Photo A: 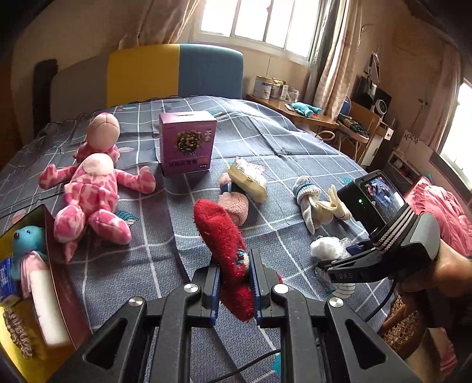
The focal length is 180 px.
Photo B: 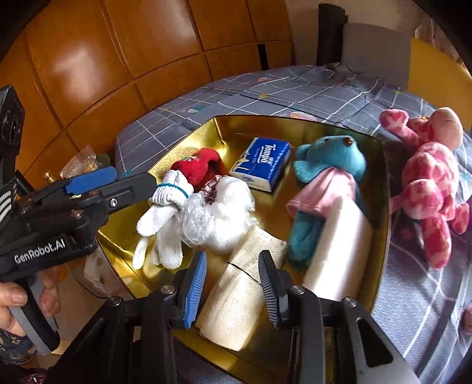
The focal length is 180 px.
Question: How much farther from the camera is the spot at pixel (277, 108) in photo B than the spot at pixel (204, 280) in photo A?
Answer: 11.6 in

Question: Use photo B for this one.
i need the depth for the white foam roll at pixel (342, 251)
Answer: approximately 4.4 in

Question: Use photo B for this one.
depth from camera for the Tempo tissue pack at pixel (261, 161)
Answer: approximately 8.2 in

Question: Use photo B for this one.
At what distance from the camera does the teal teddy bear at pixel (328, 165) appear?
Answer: approximately 6.3 in

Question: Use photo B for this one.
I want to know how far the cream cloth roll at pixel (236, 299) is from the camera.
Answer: approximately 5.0 in

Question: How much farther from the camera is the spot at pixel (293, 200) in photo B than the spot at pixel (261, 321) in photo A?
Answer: 4.2 in

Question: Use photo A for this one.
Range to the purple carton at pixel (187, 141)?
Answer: approximately 12.4 in

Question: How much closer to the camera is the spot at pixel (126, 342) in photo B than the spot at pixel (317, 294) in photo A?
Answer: 6.4 in

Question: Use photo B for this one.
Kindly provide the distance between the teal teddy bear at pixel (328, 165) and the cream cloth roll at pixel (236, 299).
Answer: approximately 5.9 in

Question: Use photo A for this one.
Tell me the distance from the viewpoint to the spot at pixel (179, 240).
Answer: approximately 9.1 in

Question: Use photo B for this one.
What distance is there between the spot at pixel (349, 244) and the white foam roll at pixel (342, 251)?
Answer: approximately 0.4 in

